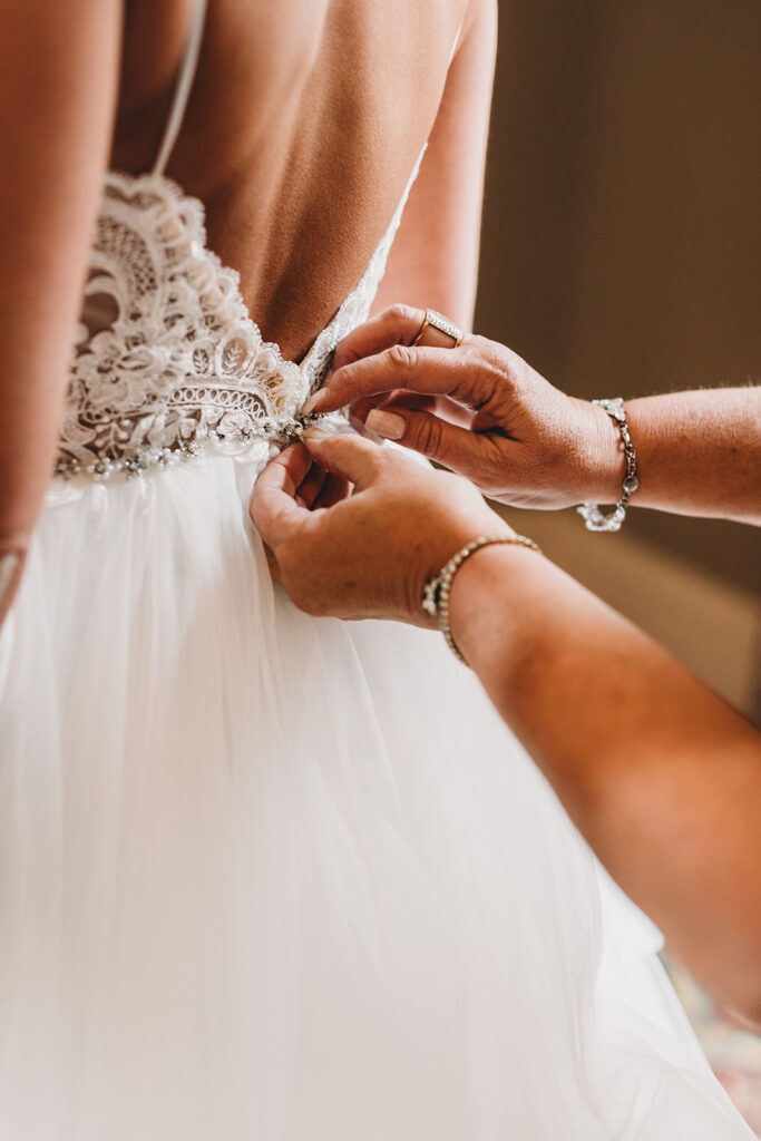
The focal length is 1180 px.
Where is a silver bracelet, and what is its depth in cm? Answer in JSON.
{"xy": [628, 476], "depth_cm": 55.5}
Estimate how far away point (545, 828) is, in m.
0.507
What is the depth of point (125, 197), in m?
0.387
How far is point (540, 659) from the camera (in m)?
0.391
